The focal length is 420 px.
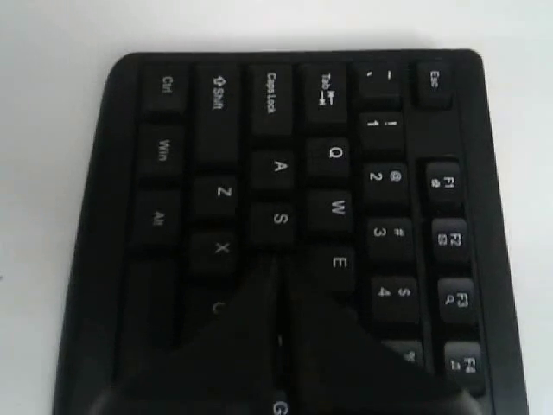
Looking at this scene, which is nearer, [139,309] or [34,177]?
[139,309]

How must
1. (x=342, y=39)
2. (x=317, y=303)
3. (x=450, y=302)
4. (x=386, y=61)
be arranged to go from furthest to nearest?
(x=342, y=39) → (x=386, y=61) → (x=450, y=302) → (x=317, y=303)

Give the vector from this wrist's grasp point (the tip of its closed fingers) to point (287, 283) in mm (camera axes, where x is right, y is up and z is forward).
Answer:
(1, 12, -22)

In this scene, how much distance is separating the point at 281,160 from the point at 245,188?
0.60 inches

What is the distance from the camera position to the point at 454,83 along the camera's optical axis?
0.154 metres

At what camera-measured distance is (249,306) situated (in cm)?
8.6

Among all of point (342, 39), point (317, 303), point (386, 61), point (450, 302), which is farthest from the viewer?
point (342, 39)

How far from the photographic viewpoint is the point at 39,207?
0.161 meters

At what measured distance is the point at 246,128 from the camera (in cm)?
15.0

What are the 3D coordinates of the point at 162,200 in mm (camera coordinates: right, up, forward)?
(-38, -3, 143)

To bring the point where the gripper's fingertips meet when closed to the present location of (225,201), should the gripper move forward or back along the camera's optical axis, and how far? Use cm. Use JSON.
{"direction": "forward", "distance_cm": 2.2}

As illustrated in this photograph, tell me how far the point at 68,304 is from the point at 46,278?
0.77 inches

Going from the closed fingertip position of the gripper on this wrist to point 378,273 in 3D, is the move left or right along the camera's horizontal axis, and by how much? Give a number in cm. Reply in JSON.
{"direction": "right", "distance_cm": 3.1}

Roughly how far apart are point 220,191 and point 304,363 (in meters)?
0.086

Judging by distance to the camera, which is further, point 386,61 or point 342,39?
point 342,39

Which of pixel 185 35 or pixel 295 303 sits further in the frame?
pixel 185 35

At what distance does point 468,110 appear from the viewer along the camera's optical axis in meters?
0.151

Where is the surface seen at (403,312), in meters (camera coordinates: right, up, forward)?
(0.039, -0.038, 0.131)

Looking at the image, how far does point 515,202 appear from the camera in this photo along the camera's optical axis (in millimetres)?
161

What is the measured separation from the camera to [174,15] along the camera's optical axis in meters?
0.180

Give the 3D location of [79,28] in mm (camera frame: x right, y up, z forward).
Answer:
(-82, 67, 179)

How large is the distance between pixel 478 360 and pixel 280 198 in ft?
0.254

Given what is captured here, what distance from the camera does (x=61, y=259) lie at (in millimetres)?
156

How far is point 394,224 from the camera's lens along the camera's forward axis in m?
0.138

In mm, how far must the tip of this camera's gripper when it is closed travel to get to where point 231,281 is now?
23

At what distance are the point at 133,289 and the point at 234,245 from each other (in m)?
0.035

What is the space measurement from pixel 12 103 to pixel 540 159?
207 mm
